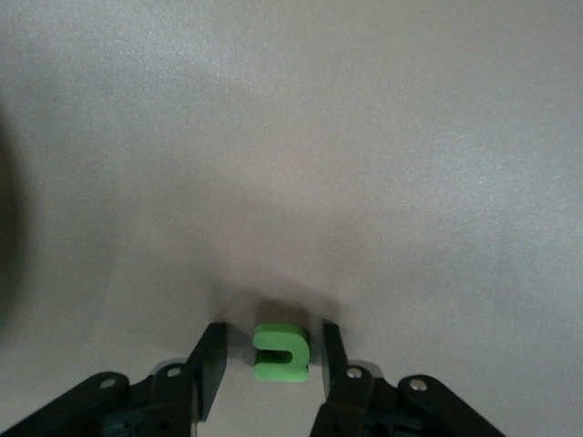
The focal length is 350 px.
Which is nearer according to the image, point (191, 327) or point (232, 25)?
point (232, 25)

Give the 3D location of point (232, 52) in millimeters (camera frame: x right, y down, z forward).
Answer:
(-24, -65, 135)

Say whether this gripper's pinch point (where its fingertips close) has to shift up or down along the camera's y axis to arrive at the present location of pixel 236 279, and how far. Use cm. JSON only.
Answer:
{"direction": "up", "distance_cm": 3.8}

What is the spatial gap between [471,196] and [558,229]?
4.0 cm

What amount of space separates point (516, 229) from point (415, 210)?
0.139ft

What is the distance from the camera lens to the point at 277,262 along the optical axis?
0.149 meters

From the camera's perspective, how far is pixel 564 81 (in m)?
0.133

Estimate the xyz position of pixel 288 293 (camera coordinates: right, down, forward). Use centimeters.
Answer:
(-0.3, 3.1, 15.2)

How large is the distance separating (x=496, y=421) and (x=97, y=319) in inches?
7.36

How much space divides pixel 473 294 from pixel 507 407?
5.8 cm

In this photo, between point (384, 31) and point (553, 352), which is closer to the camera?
point (384, 31)

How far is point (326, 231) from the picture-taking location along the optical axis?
0.147m

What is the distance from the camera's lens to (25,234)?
0.491 feet

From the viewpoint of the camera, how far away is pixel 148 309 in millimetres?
155

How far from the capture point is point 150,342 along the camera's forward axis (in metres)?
0.158

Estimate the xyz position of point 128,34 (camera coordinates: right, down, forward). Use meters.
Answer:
(-0.064, -0.072, 0.134)

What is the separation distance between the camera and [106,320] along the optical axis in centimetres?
15.6

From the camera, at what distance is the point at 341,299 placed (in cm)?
15.2

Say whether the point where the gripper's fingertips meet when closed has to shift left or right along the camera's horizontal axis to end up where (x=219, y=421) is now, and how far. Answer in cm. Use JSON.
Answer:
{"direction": "left", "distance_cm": 2.5}

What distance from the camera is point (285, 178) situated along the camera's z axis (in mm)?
143

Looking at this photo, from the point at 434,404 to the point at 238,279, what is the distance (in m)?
0.087

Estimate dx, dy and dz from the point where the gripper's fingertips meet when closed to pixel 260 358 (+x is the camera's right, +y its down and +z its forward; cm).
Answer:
(-0.4, -0.4, -1.3)

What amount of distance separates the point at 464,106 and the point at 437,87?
13 mm

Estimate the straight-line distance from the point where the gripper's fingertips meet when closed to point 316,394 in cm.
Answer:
2.6
